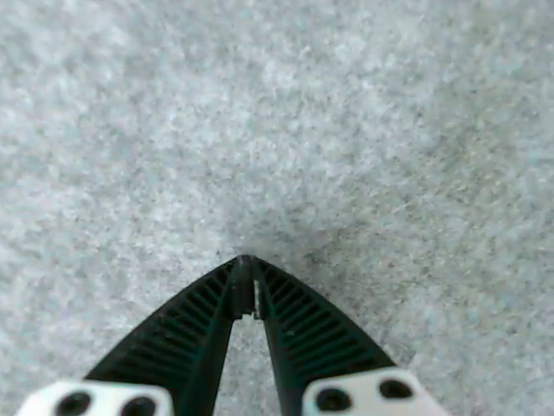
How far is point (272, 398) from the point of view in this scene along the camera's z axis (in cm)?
13.6

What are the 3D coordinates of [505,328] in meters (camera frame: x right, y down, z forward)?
(0.080, 0.042, 0.132)

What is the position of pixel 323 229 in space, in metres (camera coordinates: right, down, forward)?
(0.017, 0.008, 0.116)

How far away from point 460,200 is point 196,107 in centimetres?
8.0

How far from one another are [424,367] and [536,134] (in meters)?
0.082

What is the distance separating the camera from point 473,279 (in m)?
0.125

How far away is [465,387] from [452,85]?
4.09 inches

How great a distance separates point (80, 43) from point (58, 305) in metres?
0.075

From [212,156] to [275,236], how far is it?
0.030m

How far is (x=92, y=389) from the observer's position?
0.074 metres

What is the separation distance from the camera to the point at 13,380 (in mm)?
127

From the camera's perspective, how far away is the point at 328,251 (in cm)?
11.9

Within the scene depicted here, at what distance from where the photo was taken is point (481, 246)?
0.121m

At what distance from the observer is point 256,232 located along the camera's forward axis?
0.115 meters

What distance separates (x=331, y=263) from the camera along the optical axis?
0.120m

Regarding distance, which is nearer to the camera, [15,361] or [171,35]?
[171,35]

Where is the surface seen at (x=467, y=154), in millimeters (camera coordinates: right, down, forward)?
(56, -13, 111)

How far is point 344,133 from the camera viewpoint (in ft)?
0.352

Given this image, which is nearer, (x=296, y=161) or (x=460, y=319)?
(x=296, y=161)

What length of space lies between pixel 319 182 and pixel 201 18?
5.2cm
